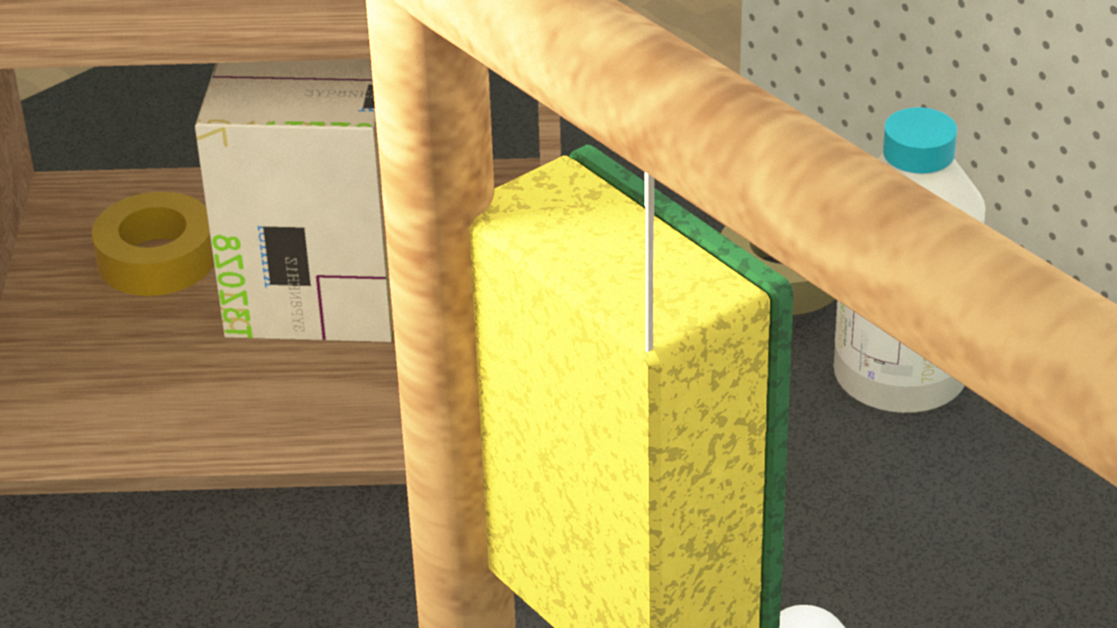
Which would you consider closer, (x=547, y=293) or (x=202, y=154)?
(x=547, y=293)

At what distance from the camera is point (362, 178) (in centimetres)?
105.8

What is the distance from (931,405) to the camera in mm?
1082

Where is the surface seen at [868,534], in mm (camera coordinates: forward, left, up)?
(1023, -129, -92)

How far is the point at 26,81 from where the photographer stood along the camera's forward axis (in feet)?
8.207

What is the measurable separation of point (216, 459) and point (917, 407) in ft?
1.006

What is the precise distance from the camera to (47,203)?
1206 mm

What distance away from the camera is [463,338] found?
573mm

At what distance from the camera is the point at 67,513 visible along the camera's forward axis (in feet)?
3.426

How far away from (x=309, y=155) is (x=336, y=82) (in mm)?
38

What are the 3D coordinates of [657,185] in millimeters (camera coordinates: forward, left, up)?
(1220, -49, 64)

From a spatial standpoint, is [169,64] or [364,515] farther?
[169,64]

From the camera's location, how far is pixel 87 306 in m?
1.142

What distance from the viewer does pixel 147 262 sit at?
1136mm

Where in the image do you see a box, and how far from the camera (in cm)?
(296,200), 106.8 cm

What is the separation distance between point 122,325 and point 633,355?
2.128 ft

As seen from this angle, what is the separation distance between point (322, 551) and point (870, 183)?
62.3 centimetres

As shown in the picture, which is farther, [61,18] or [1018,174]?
[1018,174]
